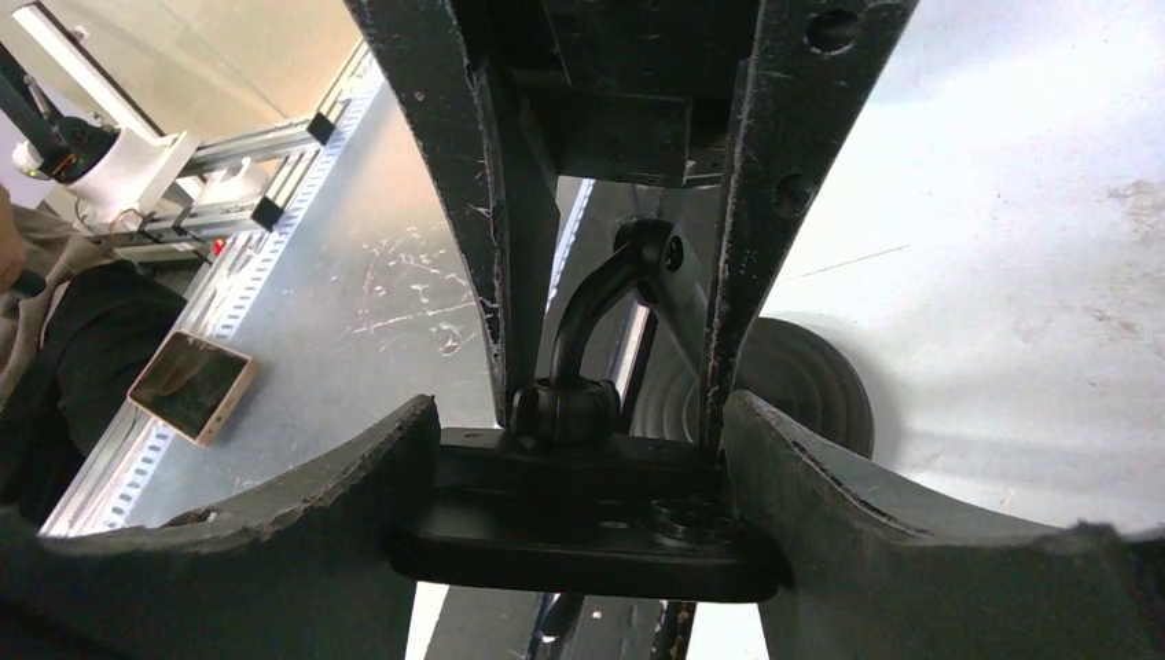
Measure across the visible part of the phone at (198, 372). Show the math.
True span ≈ 7.8 cm
Opposite edges: (165, 423), (218, 344)
Apparent span = √((218 - 165)² + (423 - 344)²) = 95 px
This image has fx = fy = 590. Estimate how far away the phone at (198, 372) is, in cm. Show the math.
Distance from the camera = focal length · true span / apparent span = 590 · 7.8 / 95 = 48.4 cm
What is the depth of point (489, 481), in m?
0.133
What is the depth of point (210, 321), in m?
0.582
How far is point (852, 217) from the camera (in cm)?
32.3
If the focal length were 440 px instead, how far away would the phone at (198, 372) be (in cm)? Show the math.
Distance from the camera = focal length · true span / apparent span = 440 · 7.8 / 95 = 36.1 cm
